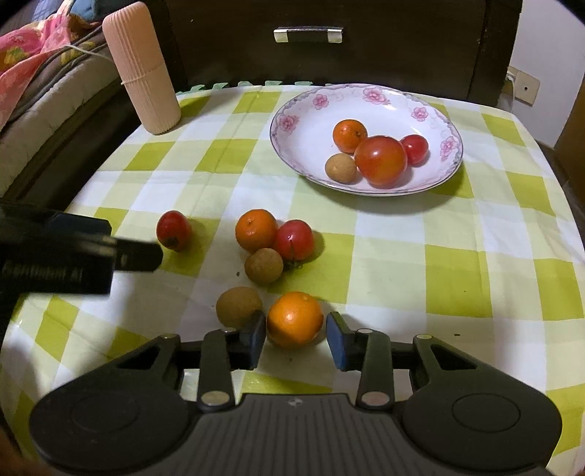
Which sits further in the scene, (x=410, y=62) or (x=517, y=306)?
(x=410, y=62)

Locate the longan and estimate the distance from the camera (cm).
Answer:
(238, 306), 15.9 cm

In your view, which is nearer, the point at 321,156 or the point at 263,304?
the point at 263,304

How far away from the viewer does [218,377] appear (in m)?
0.066

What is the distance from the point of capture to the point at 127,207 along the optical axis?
24.2 cm

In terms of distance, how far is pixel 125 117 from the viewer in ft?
1.098

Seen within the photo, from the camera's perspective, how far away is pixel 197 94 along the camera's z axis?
356 millimetres

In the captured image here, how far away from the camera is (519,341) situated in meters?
0.140

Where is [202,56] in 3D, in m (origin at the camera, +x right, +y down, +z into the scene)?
(-0.146, -0.310, 0.327)

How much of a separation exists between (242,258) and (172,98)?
248 millimetres

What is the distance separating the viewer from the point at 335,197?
0.224 m

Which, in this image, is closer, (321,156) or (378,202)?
(378,202)

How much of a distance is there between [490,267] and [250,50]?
398mm

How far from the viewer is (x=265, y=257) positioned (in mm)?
177

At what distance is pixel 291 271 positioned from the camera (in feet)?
0.632

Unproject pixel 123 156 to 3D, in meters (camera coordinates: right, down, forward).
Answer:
(-0.229, -0.131, 0.294)

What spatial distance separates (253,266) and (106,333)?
0.442 ft

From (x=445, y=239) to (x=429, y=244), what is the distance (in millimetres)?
16
